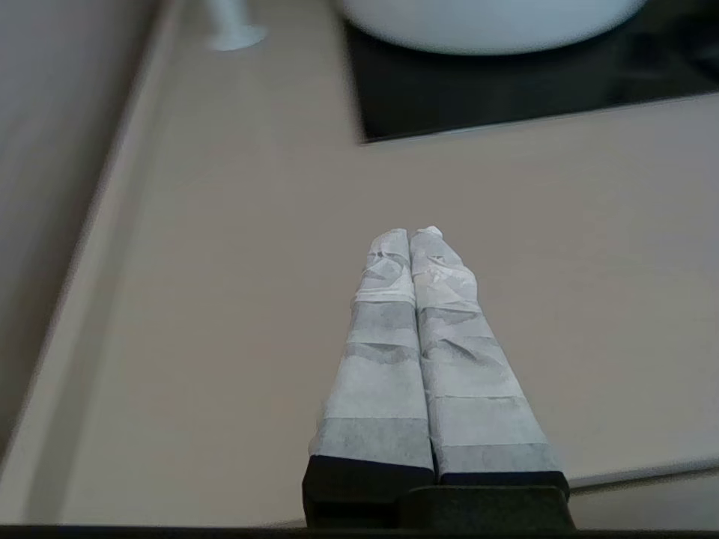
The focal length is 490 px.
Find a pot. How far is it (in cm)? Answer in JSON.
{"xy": [486, 23], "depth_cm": 43.2}
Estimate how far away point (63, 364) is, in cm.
27.8
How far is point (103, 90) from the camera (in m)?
0.461
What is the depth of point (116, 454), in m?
0.260
